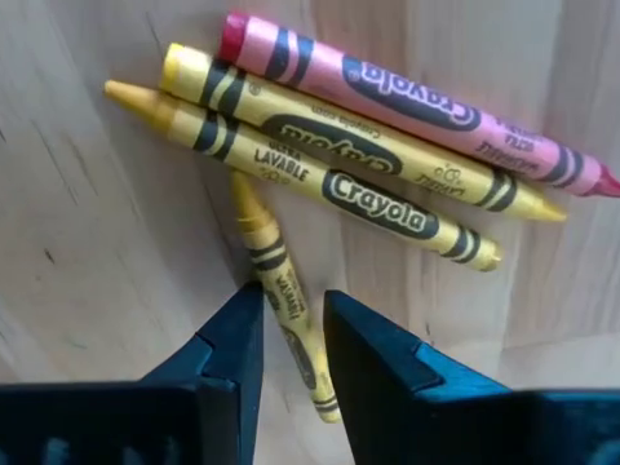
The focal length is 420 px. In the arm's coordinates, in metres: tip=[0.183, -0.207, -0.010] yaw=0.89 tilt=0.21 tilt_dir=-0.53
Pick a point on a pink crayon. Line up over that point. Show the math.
Pink crayon: pixel (423, 106)
Spot straight below the gripper: (302, 305)
Offset right in the picture: about 0.021 m
Offset up in the picture: about 0.052 m
Picture right, in the arm's axes = (cos(yaw), sin(yaw)) = (cos(0.89), sin(0.89)) = (0.629, 0.777)
Picture up, in the arm's axes = (-sin(yaw), cos(yaw)) = (-0.777, 0.629)
Move = offset right * picture right + offset up * picture up = 0.021 * (0.629, 0.777) + 0.052 * (-0.777, 0.629) = (-0.027, 0.049) m
Goal = tip + move = (0.183, -0.207) + (-0.027, 0.049) = (0.156, -0.158) m
Distance to move = sqrt((-0.027)^2 + 0.049^2) = 0.056 m
Lined up to begin with (within 0.02 m)? 0.056 >= 0.02, so no
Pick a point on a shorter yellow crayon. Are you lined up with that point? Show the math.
Shorter yellow crayon: pixel (278, 274)
Spot straight below the gripper: (302, 305)
Offset right in the picture: about -0.006 m
Offset up in the picture: about 0.012 m
Picture right, in the arm's axes = (cos(yaw), sin(yaw)) = (cos(0.89), sin(0.89)) = (0.629, 0.777)
Picture up, in the arm's axes = (-sin(yaw), cos(yaw)) = (-0.777, 0.629)
Move = offset right * picture right + offset up * picture up = -0.006 * (0.629, 0.777) + 0.012 * (-0.777, 0.629) = (-0.013, 0.003) m
Goal = tip + move = (0.183, -0.207) + (-0.013, 0.003) = (0.170, -0.204) m
Distance to move = sqrt((-0.013)^2 + 0.003^2) = 0.013 m
Lined up (within 0.02 m)? 0.013 < 0.02, so yes
